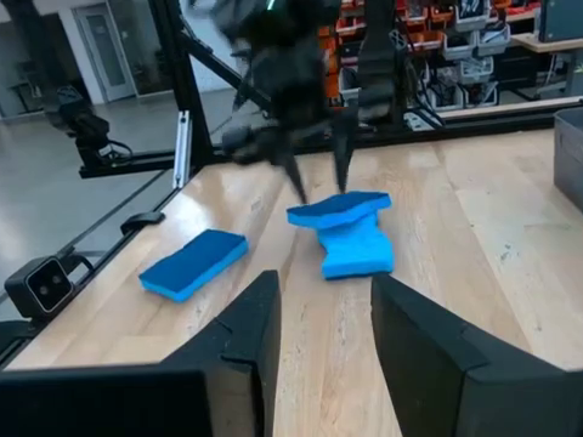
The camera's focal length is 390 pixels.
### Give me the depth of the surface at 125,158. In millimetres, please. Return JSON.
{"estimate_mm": 826}

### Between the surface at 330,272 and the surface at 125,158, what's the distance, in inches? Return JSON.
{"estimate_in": 25}

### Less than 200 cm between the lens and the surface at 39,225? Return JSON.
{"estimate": false}

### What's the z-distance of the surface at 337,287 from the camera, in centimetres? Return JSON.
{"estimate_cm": 37}

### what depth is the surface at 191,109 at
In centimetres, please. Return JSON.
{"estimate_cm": 72}

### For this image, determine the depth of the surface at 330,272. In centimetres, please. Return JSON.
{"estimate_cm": 37}

